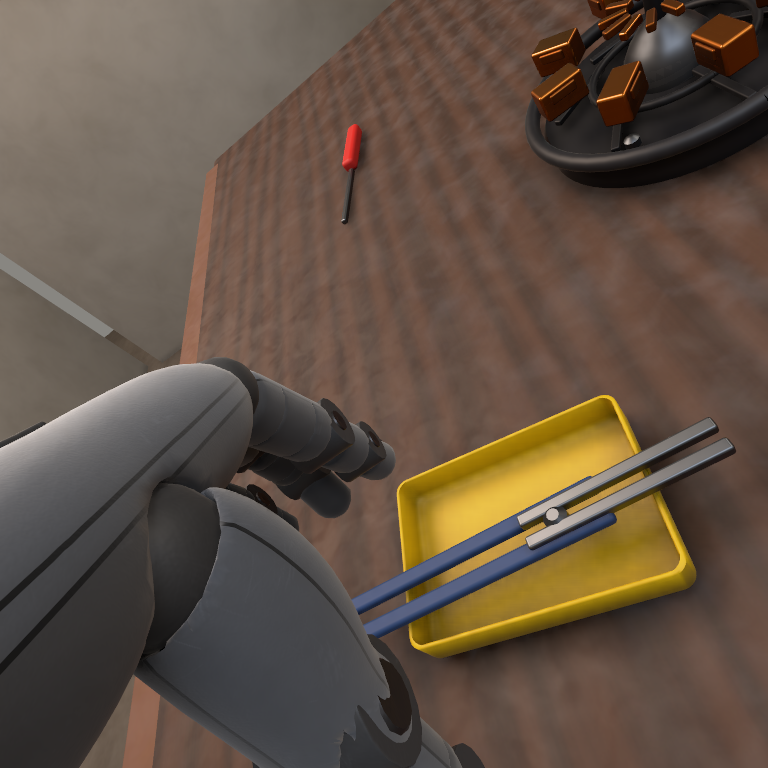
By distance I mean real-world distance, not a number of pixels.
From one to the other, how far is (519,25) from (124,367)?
2.508 meters

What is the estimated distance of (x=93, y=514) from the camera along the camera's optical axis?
70mm

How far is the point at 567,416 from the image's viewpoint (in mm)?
405

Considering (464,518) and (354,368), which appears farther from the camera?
(354,368)

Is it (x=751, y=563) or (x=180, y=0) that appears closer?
(x=751, y=563)

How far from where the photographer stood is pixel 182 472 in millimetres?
91

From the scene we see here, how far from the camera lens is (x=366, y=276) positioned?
722 mm

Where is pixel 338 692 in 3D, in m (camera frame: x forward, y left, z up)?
(0.089, 0.007, -0.049)

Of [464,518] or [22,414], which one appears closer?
[464,518]

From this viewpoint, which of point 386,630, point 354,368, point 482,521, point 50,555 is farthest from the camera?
point 354,368

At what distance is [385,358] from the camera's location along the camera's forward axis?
607 millimetres

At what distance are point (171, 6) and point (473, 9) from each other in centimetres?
140.3

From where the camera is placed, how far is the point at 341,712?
3.54 inches

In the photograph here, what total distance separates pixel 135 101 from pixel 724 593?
7.810 ft

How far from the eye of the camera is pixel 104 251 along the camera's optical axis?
2448mm

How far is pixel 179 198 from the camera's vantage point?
92.50 inches

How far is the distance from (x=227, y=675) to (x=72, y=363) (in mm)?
2824

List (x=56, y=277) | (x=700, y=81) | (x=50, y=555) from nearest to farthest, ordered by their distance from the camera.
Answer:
(x=50, y=555) → (x=700, y=81) → (x=56, y=277)

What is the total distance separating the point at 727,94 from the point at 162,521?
58.0cm

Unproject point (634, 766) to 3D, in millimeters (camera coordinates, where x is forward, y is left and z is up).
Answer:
(297, -131, -199)

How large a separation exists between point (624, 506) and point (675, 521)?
0.042 m

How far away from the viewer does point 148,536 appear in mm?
76

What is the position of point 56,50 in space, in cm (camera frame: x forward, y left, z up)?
(194.1, 111.8, 113.8)
